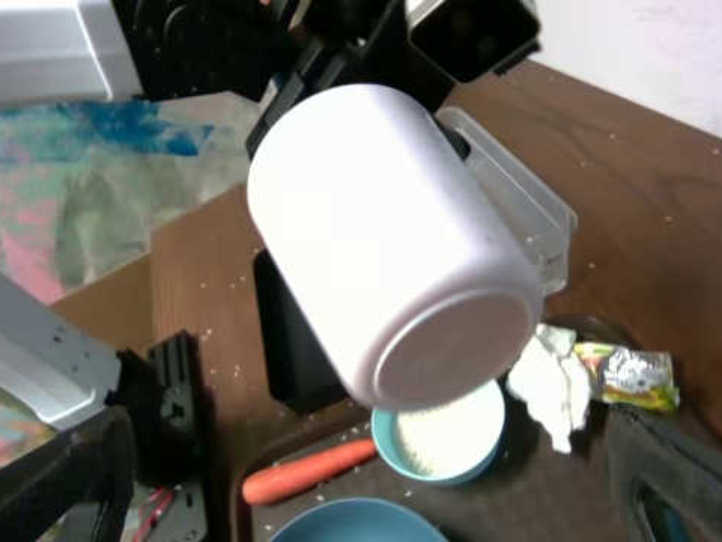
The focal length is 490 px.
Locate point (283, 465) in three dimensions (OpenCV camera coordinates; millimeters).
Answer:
(-75, 189, 476)

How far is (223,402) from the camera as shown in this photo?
0.589 metres

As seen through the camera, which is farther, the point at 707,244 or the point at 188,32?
the point at 707,244

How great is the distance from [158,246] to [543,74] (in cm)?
76.5

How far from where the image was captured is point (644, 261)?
523 mm

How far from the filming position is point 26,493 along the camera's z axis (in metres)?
0.066

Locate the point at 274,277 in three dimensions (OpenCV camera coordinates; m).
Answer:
(-0.125, 0.010, 0.715)

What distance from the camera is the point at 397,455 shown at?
0.442 metres

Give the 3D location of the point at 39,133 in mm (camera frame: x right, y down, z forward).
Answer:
(-526, -226, 808)

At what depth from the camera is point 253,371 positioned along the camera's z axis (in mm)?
608

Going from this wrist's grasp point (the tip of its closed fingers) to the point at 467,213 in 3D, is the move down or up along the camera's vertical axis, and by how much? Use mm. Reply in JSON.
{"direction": "up", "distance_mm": 49}

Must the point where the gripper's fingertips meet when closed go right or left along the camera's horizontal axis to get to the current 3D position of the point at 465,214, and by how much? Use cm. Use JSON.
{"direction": "right", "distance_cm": 2.3}

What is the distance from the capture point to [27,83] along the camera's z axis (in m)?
0.241

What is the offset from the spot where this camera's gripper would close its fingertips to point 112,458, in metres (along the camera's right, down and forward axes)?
(-0.046, -0.001, -0.008)

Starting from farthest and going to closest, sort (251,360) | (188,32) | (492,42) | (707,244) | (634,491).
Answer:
(251,360)
(707,244)
(188,32)
(492,42)
(634,491)

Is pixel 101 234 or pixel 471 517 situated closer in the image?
pixel 471 517

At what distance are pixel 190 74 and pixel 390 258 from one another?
0.185m

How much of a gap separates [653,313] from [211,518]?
0.476 m

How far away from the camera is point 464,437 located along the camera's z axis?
0.443 metres

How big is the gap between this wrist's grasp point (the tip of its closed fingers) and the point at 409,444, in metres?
0.383

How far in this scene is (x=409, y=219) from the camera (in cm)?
12.0

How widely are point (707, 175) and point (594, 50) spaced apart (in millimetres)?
293

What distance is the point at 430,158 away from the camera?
0.135 metres

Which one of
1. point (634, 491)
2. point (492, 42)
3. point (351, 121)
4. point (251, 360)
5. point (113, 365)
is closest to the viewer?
point (634, 491)

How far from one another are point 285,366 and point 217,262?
284mm

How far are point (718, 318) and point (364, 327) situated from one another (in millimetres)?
476

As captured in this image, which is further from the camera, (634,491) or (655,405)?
(655,405)
